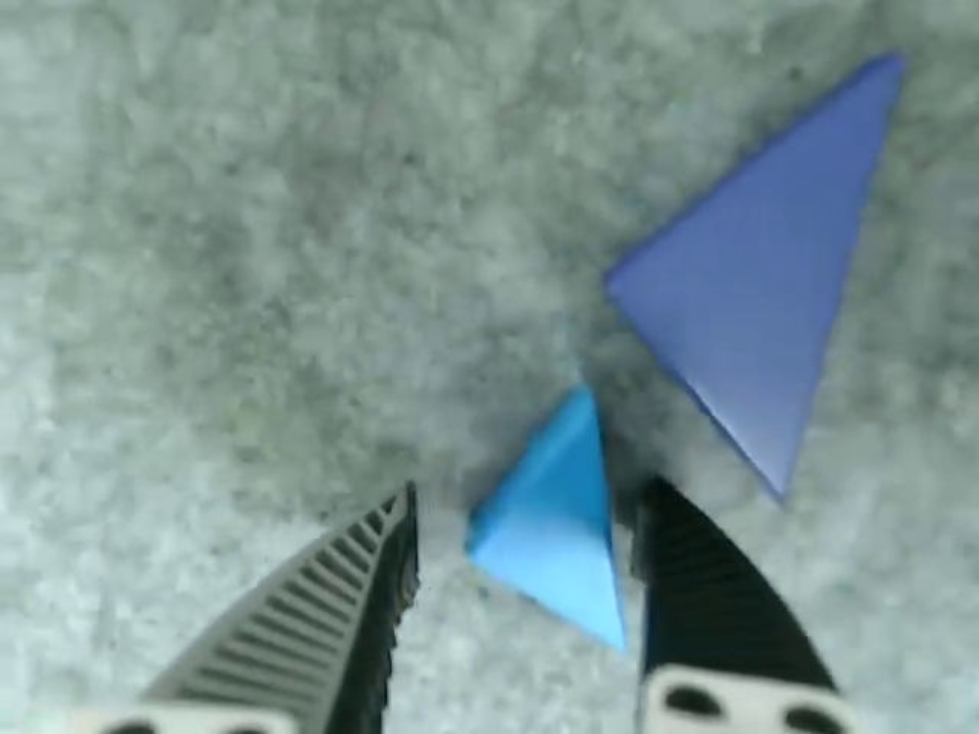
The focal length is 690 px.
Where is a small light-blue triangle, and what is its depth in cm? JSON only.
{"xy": [554, 528], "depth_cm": 10.9}
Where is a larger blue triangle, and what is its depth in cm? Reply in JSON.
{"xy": [765, 292], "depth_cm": 10.2}
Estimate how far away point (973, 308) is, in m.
0.109
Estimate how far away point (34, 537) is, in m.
0.113
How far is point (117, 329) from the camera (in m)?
0.102
